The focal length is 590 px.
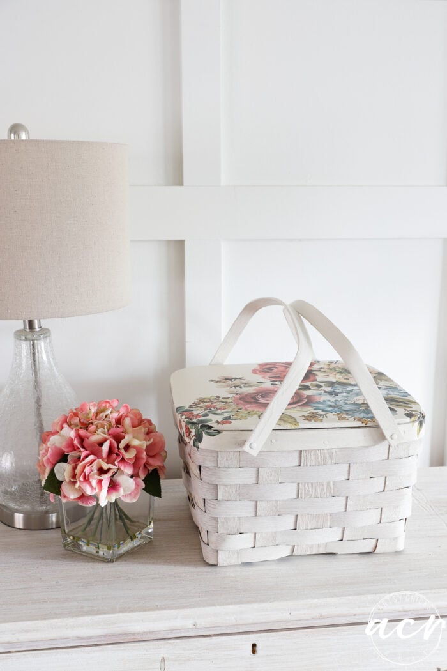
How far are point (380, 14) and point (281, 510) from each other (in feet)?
2.80

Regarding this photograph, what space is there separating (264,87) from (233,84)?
5 cm

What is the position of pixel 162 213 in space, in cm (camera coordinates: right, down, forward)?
(-11, -21, 102)

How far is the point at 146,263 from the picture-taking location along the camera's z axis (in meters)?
1.05

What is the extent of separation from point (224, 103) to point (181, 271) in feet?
0.98

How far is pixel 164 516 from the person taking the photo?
2.97 feet

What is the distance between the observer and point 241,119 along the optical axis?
103 centimetres

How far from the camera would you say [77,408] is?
32.2 inches

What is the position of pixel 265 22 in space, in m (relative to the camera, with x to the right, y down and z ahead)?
(0.07, -0.53, 1.01)

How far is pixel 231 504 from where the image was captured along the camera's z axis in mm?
744

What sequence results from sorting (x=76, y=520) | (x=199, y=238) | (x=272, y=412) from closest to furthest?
1. (x=272, y=412)
2. (x=76, y=520)
3. (x=199, y=238)

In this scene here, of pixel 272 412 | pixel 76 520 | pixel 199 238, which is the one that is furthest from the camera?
pixel 199 238

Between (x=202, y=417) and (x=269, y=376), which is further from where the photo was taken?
(x=269, y=376)

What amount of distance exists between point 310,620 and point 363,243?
2.18 ft

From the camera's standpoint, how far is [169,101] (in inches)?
39.9

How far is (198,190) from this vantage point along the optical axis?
1.01 meters

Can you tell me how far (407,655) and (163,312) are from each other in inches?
25.9

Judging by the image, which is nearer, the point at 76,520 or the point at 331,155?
the point at 76,520

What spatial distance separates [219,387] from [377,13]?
71 cm

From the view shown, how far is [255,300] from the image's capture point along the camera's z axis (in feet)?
3.15

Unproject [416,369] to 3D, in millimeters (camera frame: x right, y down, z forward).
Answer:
(383, 68, 1174)

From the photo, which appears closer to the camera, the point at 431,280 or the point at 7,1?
the point at 7,1

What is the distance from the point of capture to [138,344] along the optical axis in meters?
1.08
